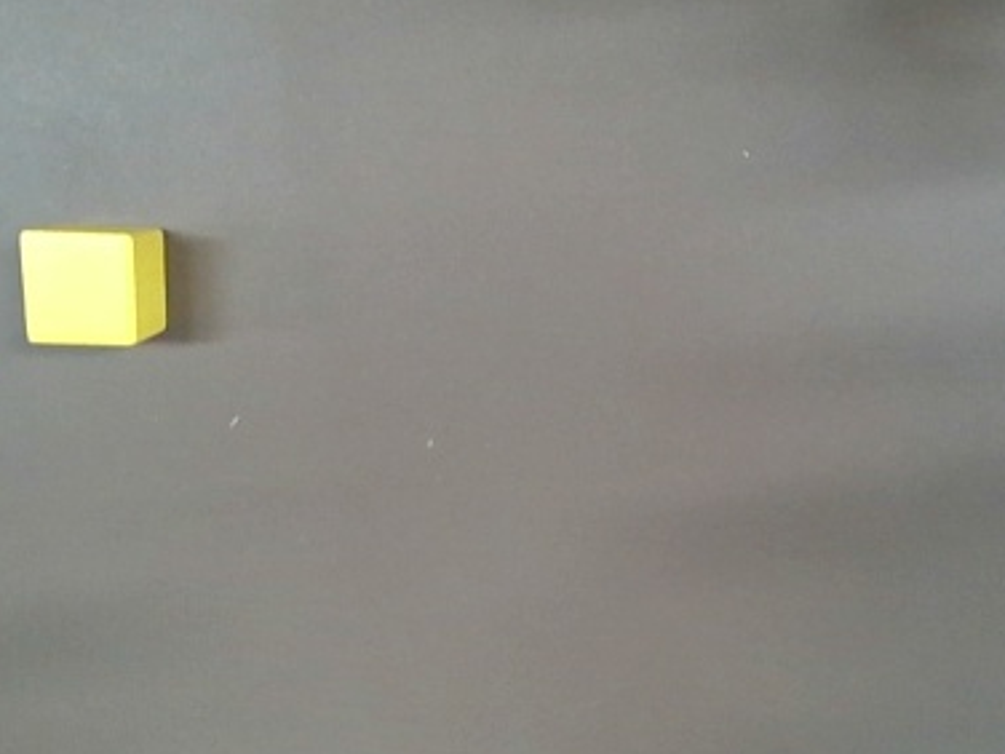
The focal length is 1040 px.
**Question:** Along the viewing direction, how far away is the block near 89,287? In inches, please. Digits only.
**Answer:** 18.0

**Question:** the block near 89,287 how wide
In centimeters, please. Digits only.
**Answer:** 6.3

